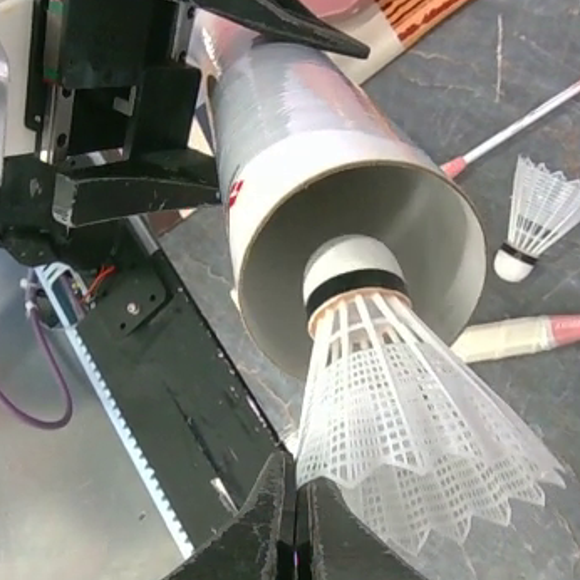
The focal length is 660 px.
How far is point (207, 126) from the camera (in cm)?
58.7
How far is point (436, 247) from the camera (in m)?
0.185
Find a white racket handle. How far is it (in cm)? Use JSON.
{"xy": [520, 336], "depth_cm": 44.0}
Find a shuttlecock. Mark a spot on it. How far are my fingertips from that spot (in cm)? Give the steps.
Where the fingertips would meet: at (298, 470), depth ≈ 14.9 cm
Shuttlecock: at (550, 205), depth ≈ 41.8 cm
Forward = object depth − fingertip depth = 41.8 − 14.9 = 26.9 cm
Right of the fingertips ≈ 15.8 cm
Down from the fingertips ≈ -13.2 cm
Distance = √(forward² + right² + down²) = √(26.9² + 15.8² + (-13.2)²) = 33.9 cm
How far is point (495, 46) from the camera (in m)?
0.491
